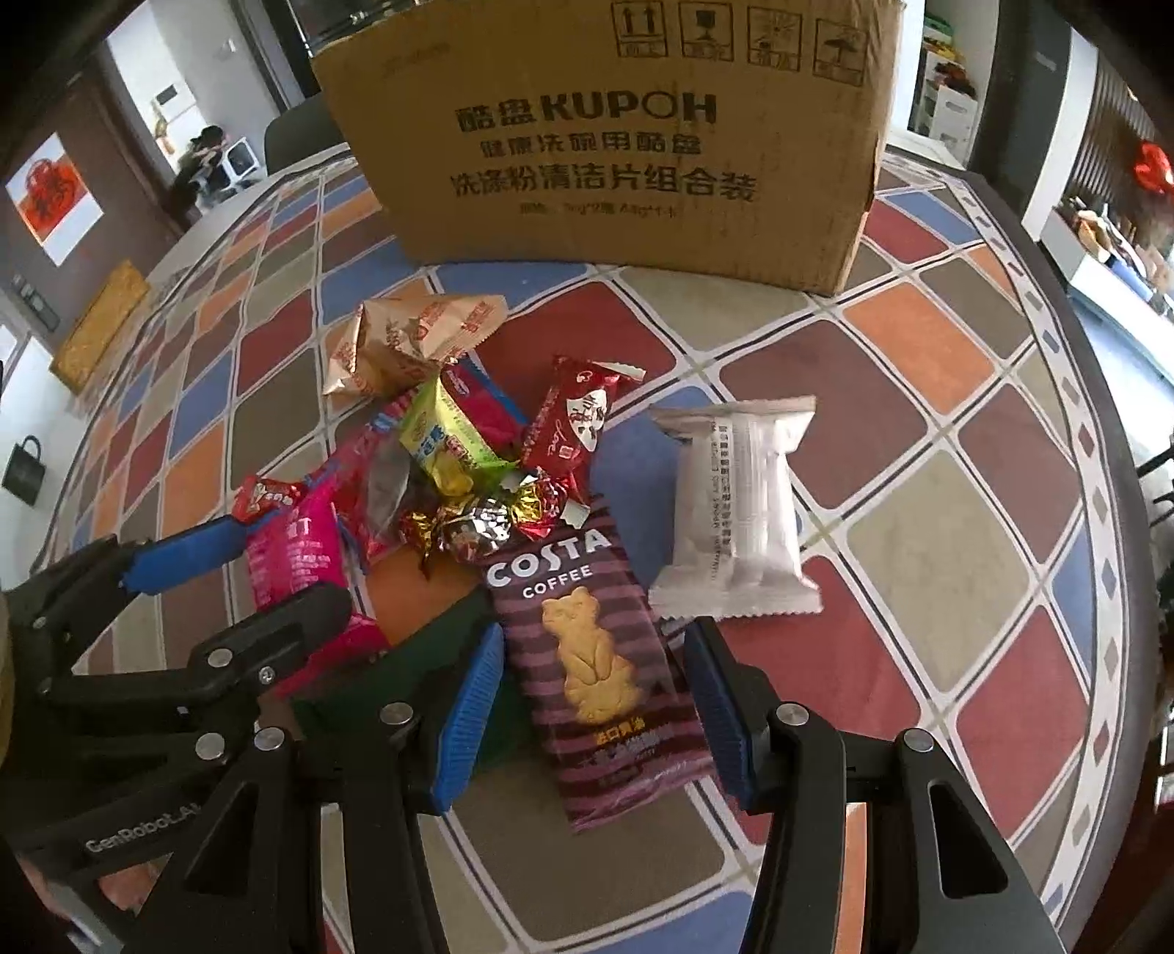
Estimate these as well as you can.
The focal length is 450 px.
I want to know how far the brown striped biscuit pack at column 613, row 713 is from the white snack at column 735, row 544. ~5.3 centimetres.
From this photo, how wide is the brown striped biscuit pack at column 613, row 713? ~3.8 centimetres.
